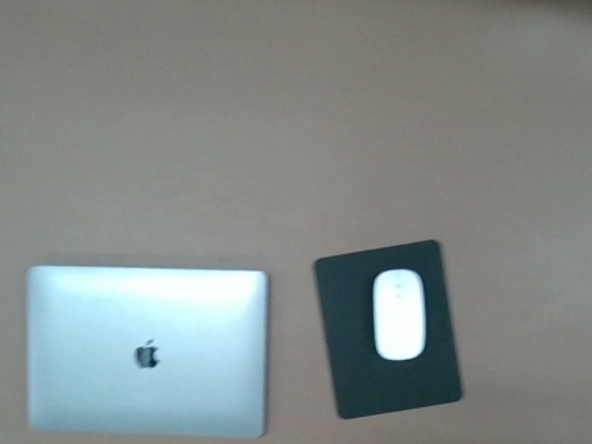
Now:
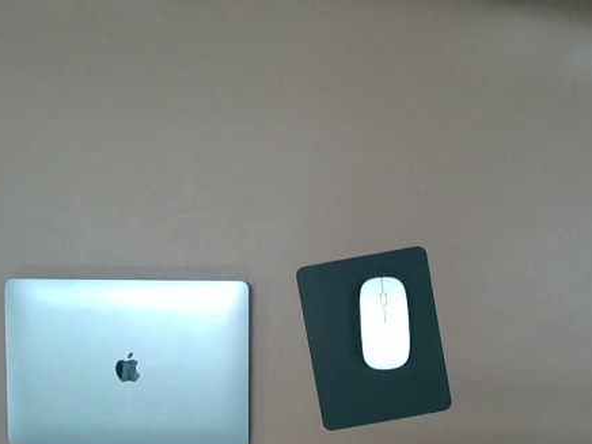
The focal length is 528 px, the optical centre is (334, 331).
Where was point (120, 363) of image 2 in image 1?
[139, 349]
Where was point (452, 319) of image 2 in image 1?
[465, 312]
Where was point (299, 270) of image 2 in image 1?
[316, 261]
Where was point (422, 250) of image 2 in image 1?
[438, 244]
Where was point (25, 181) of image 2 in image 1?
[49, 170]
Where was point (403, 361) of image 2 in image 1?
[416, 353]
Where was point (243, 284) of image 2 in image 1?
[262, 274]
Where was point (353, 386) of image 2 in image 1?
[367, 376]
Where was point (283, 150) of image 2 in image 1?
[302, 143]
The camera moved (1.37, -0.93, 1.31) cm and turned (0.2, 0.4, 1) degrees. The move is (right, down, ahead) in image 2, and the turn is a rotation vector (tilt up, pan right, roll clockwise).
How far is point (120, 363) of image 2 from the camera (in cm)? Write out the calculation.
In image 1: (139, 349)
Lens distortion: small
Corrected for the turn = (139, 349) rotated by (-0.2, -0.4, -1) degrees = (135, 354)
Parallax in x = 135 - 120 = 15 px
Pixels from centre = 135 - 334 = -199 px
Depth = (focal length * move right - pixels from centre * move ahead) / parallax = (528 * 1.37 - (-199) * 1.31) / 15 = (723.36 - (-260.69)) / 15 = 984.05 / 15 = 65.6 cm
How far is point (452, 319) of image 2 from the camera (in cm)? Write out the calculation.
In image 1: (465, 312)
Lens distortion: small
Corrected for the turn = (465, 312) rotated by (-0.2, -0.4, -1) degrees = (461, 312)
Parallax in x = 461 - 452 = 9 px, too small to triangulate
Depth by eye ~ 66.0 cm
